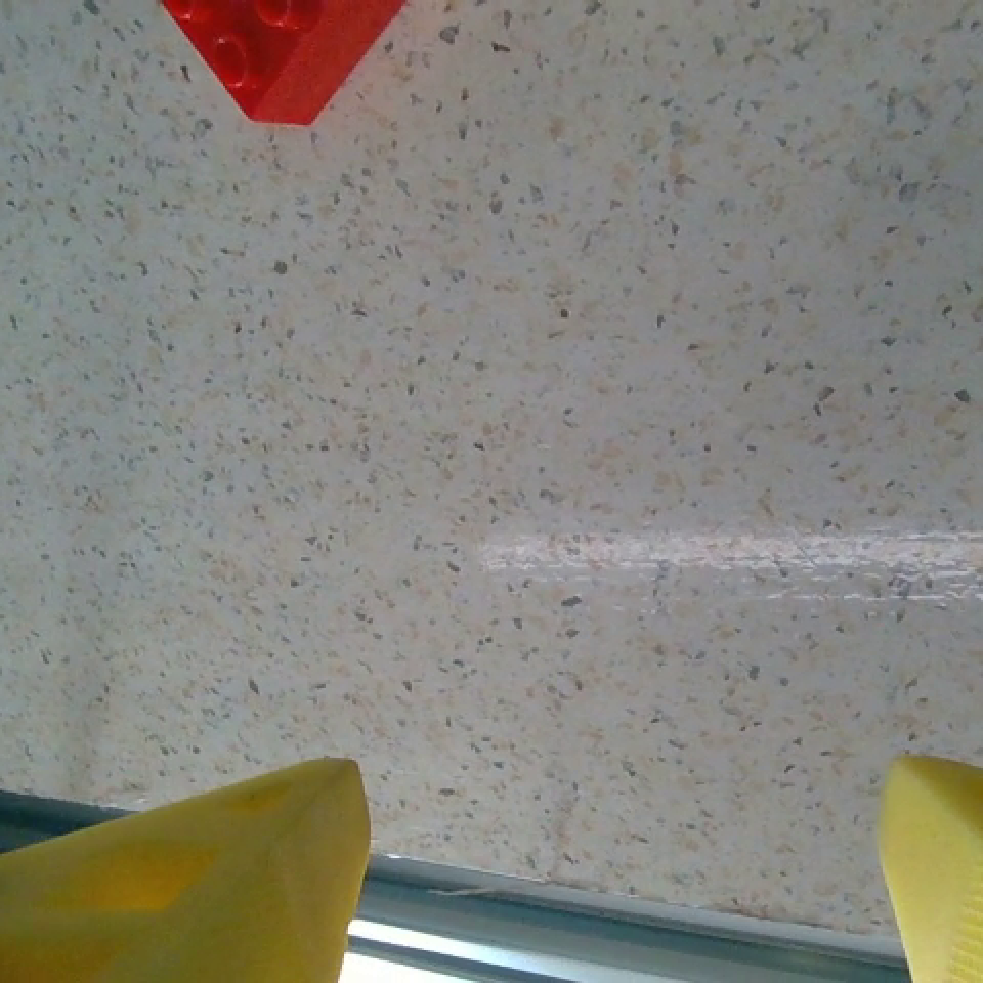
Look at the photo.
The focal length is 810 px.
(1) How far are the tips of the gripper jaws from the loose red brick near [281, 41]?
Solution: approx. 0.15 m
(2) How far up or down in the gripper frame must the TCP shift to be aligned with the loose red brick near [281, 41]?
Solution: up by 0.08 m
